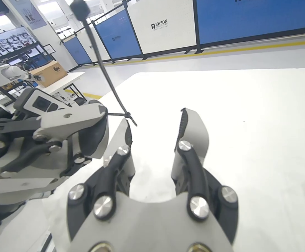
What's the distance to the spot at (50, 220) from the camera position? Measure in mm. about 264 mm
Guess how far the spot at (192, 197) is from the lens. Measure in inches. about 2.4 in
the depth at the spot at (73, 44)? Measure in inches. about 153.7 in
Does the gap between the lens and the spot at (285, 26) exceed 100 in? no
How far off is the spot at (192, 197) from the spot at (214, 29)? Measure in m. about 2.576 m
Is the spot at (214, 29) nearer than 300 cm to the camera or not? yes
